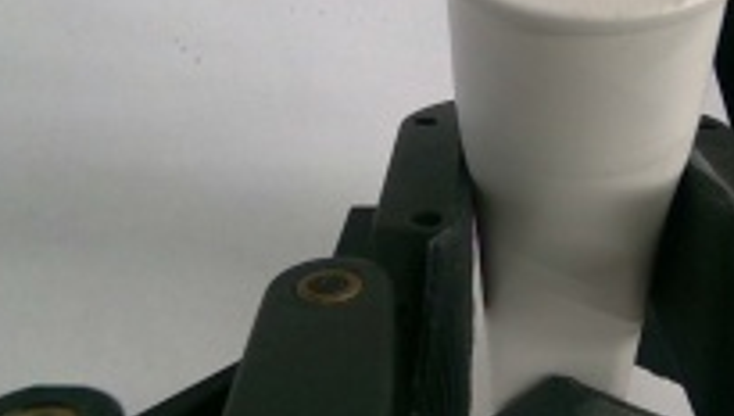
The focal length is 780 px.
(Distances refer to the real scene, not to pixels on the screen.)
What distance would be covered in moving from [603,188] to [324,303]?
0.105ft

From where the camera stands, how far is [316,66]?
0.662ft

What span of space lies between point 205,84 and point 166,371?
0.060 metres

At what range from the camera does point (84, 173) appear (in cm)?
15.0

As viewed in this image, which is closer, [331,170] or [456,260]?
[456,260]

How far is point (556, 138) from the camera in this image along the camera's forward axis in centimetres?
7.6

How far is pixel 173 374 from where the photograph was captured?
0.509ft

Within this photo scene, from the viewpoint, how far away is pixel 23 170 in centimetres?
14.2

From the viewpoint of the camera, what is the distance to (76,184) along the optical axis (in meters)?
0.149

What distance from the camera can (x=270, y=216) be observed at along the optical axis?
180 millimetres

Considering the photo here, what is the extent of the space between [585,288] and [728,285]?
0.82 inches

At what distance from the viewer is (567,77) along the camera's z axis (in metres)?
0.070

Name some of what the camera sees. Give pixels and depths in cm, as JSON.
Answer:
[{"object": "tube", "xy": [588, 59], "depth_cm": 6.7}]

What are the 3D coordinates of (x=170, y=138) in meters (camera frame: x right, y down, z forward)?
(-0.039, -0.014, 0.165)

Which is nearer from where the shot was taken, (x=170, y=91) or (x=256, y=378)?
(x=256, y=378)

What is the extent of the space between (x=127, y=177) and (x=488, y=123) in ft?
0.311

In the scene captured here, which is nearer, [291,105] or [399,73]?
[291,105]

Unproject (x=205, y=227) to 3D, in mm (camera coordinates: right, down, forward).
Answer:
(-32, 4, 167)
